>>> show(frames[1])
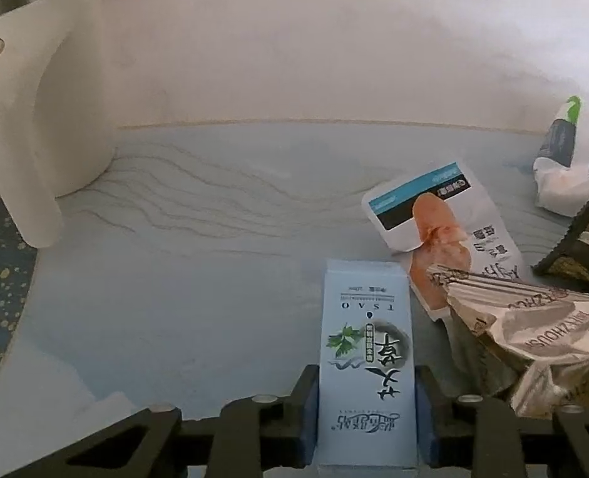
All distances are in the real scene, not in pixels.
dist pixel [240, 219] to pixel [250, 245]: 19mm
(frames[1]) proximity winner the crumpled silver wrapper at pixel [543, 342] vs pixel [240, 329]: the crumpled silver wrapper at pixel [543, 342]
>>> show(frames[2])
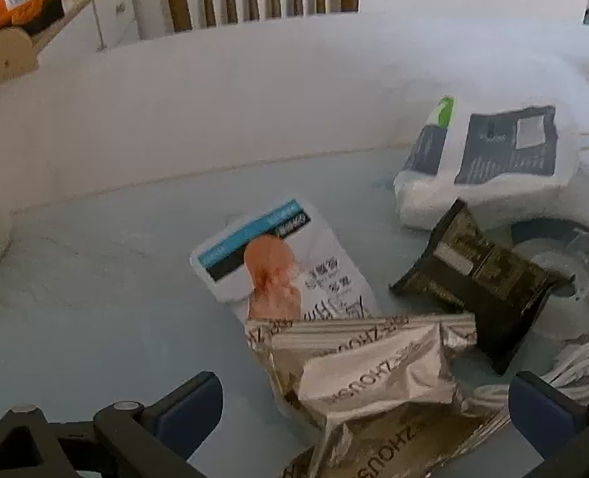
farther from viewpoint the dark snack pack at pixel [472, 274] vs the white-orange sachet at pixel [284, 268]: the white-orange sachet
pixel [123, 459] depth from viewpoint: 74mm
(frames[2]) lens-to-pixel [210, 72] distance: 433mm
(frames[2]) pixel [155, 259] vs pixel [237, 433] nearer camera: pixel [237, 433]
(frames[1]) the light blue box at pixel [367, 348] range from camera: 130mm
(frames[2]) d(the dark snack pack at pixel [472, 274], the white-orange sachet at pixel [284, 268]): 90mm
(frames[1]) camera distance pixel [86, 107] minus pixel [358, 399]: 115mm
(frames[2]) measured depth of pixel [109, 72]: 475mm
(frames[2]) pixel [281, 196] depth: 289mm
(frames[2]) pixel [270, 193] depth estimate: 291mm
